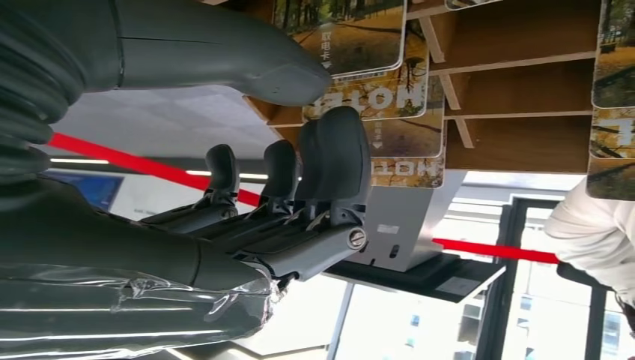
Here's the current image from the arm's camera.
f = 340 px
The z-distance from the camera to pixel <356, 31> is 15 centimeters.
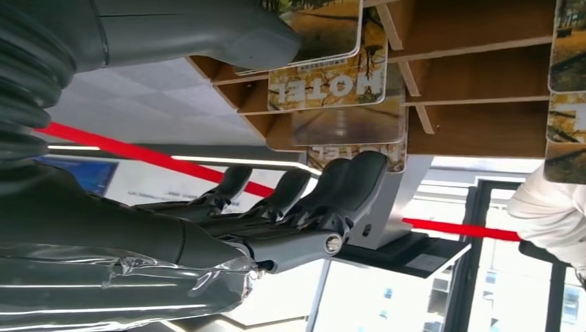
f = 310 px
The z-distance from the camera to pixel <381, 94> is 15 centimeters.
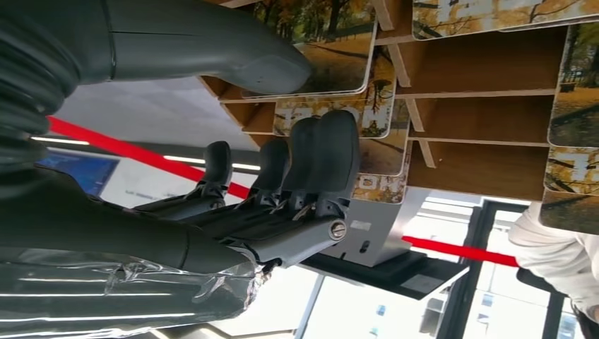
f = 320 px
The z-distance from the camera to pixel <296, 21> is 15 centimeters.
